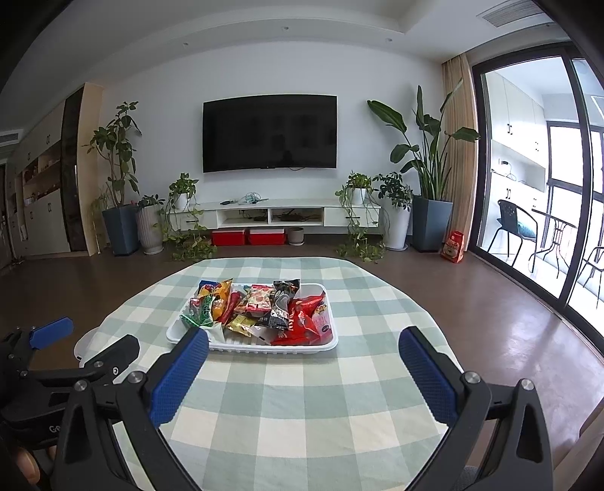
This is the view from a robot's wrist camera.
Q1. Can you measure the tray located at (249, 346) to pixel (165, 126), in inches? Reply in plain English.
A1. Going straight from the tray located at (249, 346) to pixel (165, 126) covers 99.7 in.

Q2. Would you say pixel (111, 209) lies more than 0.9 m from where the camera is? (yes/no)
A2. yes

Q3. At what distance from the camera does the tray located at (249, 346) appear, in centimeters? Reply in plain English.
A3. The tray located at (249, 346) has a depth from the camera of 30.2 cm.

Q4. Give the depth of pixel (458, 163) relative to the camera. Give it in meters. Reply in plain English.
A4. Pixel (458, 163) sits 1.871 m from the camera.

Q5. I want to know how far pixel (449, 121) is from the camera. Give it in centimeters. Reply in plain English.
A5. The estimated depth of pixel (449, 121) from the camera is 184.0 cm.

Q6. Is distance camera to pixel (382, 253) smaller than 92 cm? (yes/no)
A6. no

